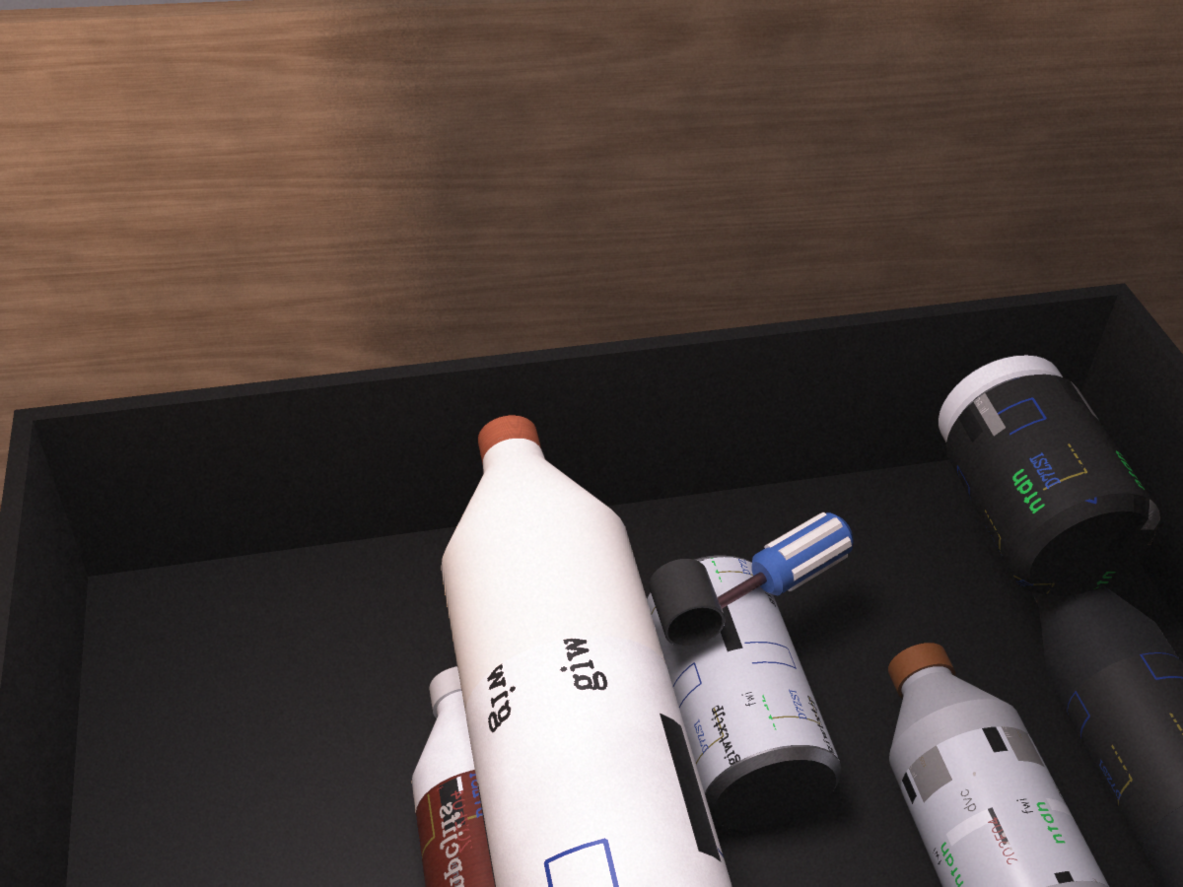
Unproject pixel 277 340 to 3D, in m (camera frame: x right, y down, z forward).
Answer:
(-0.265, -0.087, 1.134)

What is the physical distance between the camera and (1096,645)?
2.141ft

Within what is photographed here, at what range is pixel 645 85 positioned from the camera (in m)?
1.019

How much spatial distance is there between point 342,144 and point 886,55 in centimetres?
42.2

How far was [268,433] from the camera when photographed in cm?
69.1

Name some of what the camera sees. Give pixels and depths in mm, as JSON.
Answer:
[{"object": "bottle", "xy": [568, 687], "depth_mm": 523}, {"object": "cap", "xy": [682, 595], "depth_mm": 613}]

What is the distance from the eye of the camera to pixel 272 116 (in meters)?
0.990

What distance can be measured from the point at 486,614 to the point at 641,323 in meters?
0.652

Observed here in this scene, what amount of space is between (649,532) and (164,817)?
30.0cm

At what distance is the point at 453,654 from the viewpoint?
2.311 feet

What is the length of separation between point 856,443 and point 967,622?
0.126 metres

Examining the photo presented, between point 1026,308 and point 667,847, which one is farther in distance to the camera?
point 1026,308

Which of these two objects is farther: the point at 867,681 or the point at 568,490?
the point at 867,681

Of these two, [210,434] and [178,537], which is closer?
[210,434]

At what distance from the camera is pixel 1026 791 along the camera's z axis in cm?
58.1

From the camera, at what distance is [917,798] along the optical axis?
0.607 metres

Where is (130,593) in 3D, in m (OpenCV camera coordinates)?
(-0.250, 0.081, 0.727)

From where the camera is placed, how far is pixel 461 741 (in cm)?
59.8
